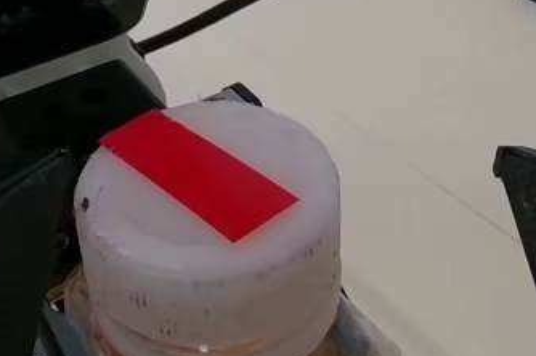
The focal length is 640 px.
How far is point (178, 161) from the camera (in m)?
0.104
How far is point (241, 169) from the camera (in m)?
0.100
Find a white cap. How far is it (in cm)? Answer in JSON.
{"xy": [204, 308], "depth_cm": 8.8}
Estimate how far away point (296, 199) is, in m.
0.095
